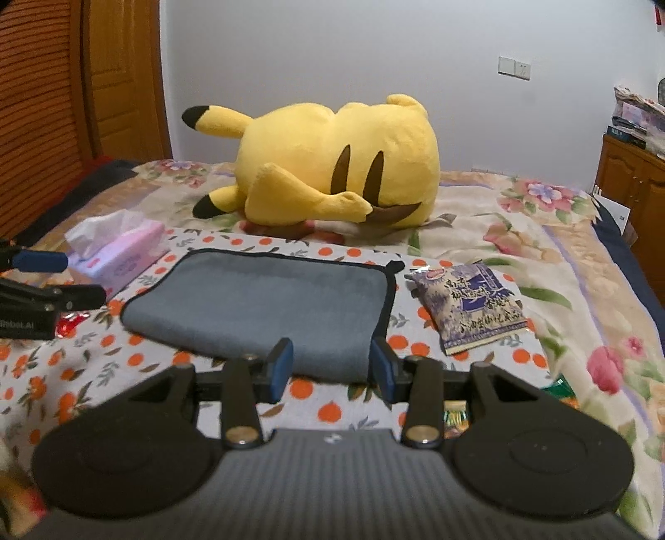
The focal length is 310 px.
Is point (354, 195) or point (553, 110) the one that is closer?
point (354, 195)

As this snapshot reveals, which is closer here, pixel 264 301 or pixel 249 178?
pixel 264 301

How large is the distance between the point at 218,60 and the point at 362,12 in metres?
0.827

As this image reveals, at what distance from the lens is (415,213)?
50.6 cm

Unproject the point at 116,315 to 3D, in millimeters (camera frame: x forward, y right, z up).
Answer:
(325, -281, -55)

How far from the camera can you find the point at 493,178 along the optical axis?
74.1 centimetres

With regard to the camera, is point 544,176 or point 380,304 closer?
point 380,304

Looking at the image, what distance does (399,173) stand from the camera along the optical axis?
1.506 feet

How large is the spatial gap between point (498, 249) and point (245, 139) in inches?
19.64

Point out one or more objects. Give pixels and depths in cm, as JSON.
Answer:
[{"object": "orange-dotted bedspread", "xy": [83, 374], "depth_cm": 24.4}]

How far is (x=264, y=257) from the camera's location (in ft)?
1.380

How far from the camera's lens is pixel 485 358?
28.2 centimetres

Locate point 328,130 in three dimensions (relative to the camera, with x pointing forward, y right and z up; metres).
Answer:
(0.496, -0.009, 0.248)

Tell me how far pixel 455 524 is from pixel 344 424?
0.709ft

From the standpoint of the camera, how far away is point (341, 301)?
1.112 feet

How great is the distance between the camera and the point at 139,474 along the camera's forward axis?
0.124 feet

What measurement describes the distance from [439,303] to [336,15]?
4.947 feet

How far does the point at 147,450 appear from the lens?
1.75 inches
